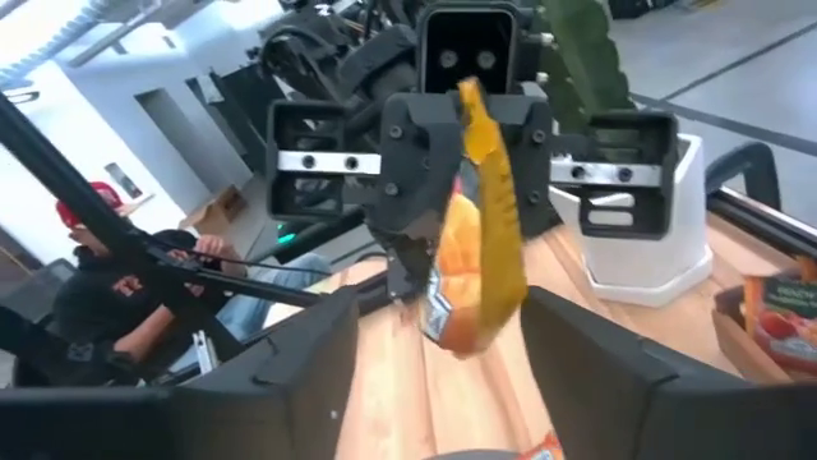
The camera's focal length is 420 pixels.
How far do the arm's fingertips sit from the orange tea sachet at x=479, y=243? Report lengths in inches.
1.0 in.
